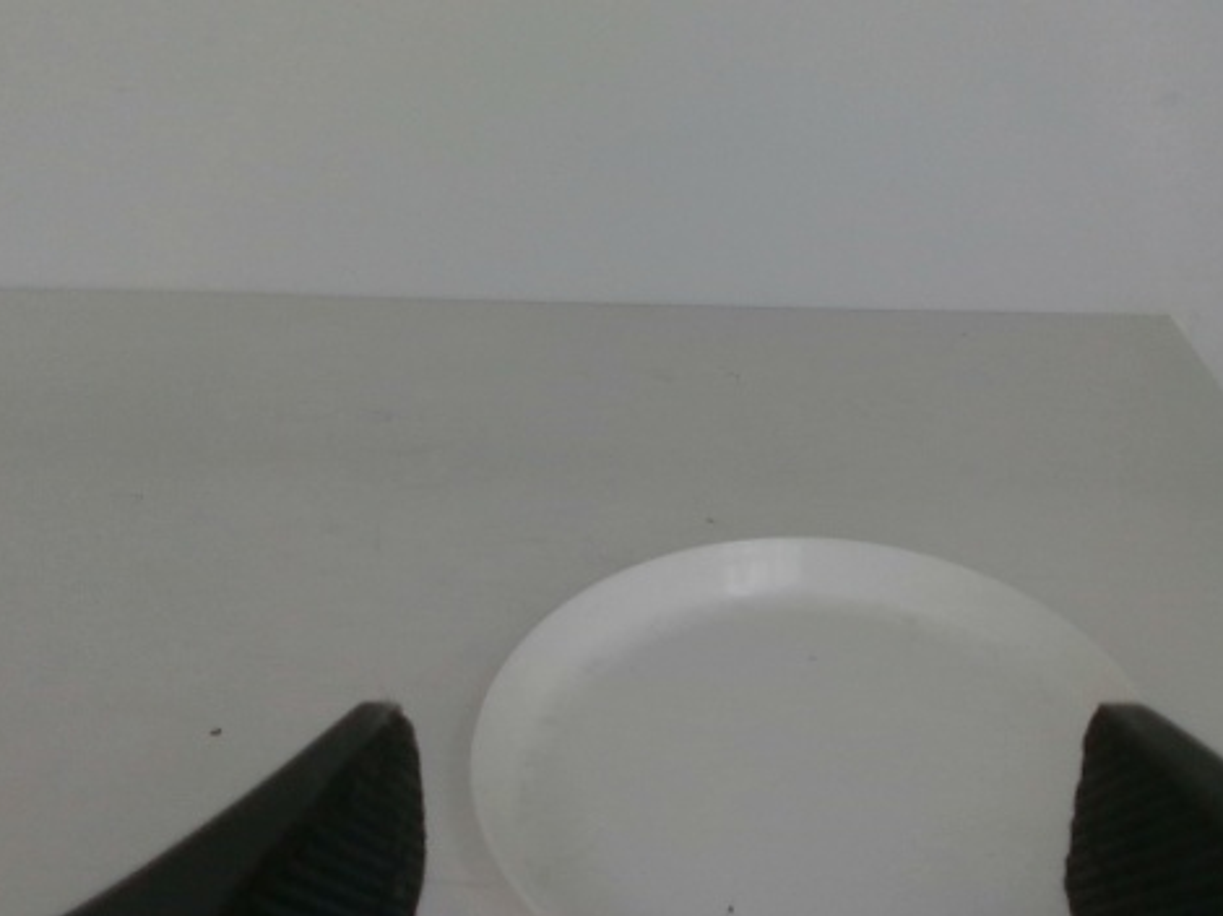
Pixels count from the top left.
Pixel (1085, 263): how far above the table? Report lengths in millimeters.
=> 27 mm
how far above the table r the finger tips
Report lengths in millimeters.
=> 152 mm
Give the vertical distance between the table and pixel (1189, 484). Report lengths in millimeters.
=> 0 mm
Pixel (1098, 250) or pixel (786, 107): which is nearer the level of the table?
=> pixel (1098, 250)
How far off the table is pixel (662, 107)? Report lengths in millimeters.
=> 106 mm
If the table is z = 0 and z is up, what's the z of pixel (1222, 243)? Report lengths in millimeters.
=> 39 mm
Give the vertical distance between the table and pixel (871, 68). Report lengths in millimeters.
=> 126 mm
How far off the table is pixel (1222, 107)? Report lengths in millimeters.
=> 108 mm
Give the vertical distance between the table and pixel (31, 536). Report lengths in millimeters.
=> 0 mm
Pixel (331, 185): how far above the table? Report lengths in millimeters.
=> 62 mm
